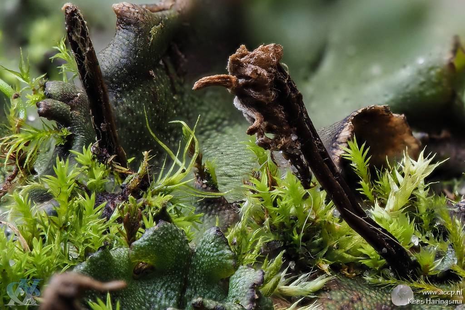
How far are the broken hollow stem located at (299, 139) and the spot at pixel (64, 129) from each other (mm)? Digits only.
=> 27
Can you tell if the broken hollow stem located at (299, 139) is more than 62 millimeters away from the camera? Reply YES or NO.
=> NO
What distance is the spot at pixel (261, 155) from the camera at (mm)? Digits only.
=> 58
What's the z-distance of the spot at pixel (21, 246) from the camera (mm)? Digits only.
=> 50
Looking at this photo, what's the depth of the spot at pixel (80, 172) (mm)? Digits only.
=> 58
